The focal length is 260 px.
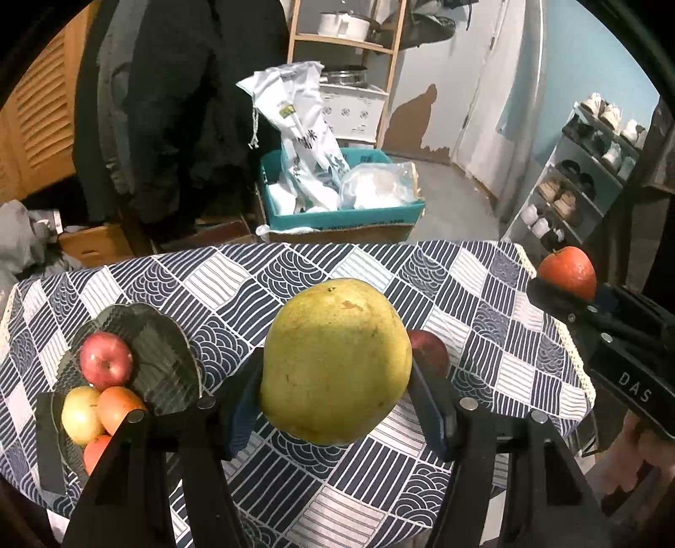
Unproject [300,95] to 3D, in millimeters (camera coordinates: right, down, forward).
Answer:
(-77, -409, 450)

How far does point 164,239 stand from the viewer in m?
0.712

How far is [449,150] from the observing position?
1.606m

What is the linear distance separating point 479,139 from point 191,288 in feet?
6.247

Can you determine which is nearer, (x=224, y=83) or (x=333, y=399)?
(x=333, y=399)

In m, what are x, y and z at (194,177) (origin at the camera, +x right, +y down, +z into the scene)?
(-0.335, -0.254, 0.512)

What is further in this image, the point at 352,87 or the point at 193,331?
the point at 352,87

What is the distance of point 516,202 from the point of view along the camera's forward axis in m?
1.183

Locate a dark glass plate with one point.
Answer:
[169, 358]

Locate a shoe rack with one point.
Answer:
(582, 177)

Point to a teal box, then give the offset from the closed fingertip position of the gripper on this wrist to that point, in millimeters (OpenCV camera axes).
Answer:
[338, 217], offset (5, -167, 372)

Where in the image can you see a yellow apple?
(80, 415)

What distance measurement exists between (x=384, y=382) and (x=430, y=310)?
30.7 cm

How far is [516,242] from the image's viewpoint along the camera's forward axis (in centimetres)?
109.1

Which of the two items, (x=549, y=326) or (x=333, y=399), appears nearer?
(x=333, y=399)

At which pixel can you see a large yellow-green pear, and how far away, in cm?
(336, 365), 8.1 cm

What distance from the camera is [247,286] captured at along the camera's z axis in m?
0.324

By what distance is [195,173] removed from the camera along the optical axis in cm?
50.5

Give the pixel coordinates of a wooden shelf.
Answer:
[346,42]

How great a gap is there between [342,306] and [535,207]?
1305mm

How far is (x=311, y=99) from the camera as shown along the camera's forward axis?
0.479 metres

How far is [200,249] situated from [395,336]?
345mm

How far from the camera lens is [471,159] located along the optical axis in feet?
4.988
